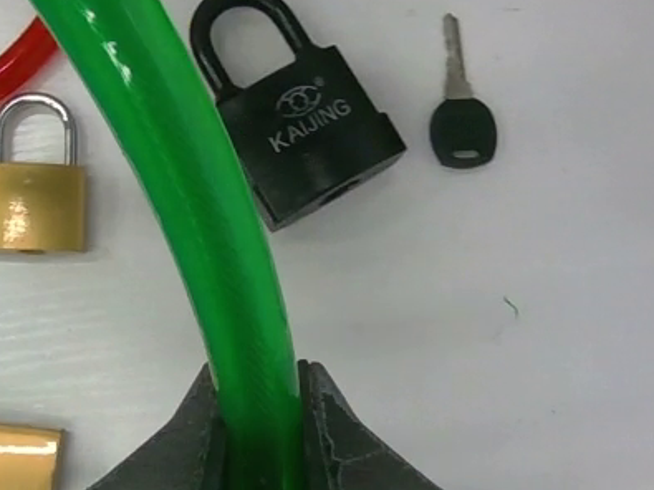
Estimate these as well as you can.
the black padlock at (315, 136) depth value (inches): 10.0
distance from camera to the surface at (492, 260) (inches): 11.5
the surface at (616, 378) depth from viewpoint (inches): 11.7
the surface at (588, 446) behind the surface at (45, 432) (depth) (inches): 2.2
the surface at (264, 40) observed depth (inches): 11.1
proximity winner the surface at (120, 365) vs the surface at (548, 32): surface at (120, 365)
